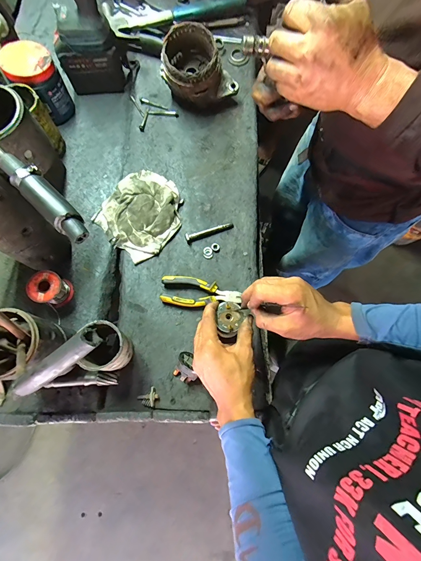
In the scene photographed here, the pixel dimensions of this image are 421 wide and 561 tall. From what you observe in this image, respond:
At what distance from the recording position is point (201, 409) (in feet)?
1.542

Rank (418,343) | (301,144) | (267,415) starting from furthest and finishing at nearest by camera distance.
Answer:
1. (301,144)
2. (267,415)
3. (418,343)

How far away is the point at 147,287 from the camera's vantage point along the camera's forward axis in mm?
529

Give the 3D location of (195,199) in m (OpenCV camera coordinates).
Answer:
(-0.032, -0.172, 0.587)

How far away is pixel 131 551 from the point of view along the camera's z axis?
1.155 meters

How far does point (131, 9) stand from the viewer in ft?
2.288

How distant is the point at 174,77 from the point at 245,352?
552 millimetres

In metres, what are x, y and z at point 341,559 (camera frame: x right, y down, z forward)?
(0.099, 0.210, 0.209)

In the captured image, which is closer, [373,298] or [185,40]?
[185,40]

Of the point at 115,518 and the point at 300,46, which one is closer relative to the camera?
the point at 300,46

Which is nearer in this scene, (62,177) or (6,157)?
(6,157)

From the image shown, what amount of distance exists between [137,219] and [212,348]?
0.990 ft

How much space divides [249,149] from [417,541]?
2.104 ft

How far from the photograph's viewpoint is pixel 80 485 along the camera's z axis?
3.938 ft

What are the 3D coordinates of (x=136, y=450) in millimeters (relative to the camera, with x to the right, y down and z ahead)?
(-333, 771, 1254)

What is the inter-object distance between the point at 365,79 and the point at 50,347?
0.490 m

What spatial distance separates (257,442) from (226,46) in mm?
850

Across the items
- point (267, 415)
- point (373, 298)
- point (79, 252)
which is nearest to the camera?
point (267, 415)

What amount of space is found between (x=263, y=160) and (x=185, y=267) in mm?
1251

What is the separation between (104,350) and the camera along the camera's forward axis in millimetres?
505

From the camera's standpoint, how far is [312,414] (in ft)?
1.067

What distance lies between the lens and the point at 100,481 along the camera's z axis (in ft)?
3.979

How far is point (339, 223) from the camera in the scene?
597 mm
